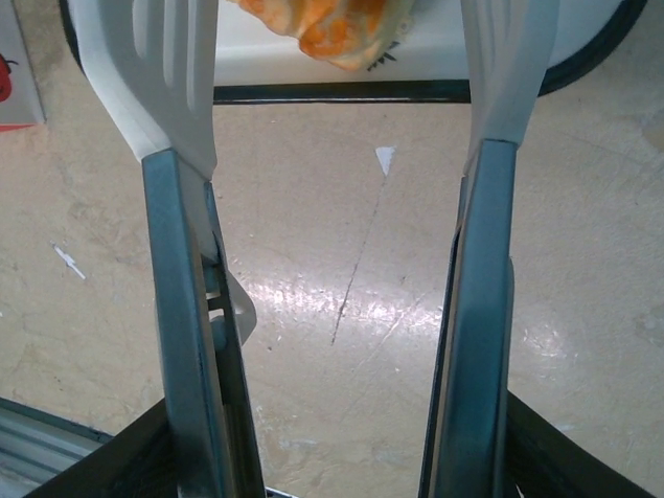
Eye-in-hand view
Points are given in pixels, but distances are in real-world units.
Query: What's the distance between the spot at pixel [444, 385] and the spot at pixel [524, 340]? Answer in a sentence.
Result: The distance of the spot at pixel [444, 385] from the spot at pixel [524, 340] is about 15.7 cm.
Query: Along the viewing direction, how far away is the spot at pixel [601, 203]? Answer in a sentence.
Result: The distance from the camera to the spot at pixel [601, 203] is 17.0 cm.
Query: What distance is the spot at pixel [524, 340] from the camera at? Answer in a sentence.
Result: The z-distance from the camera to the spot at pixel [524, 340] is 19.8 cm.
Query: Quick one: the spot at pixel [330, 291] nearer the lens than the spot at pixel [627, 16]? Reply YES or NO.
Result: NO.
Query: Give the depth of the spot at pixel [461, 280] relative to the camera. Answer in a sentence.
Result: The camera is separated from the spot at pixel [461, 280] by 6.4 cm.
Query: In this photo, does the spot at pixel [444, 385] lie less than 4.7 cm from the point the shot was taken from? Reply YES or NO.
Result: NO.
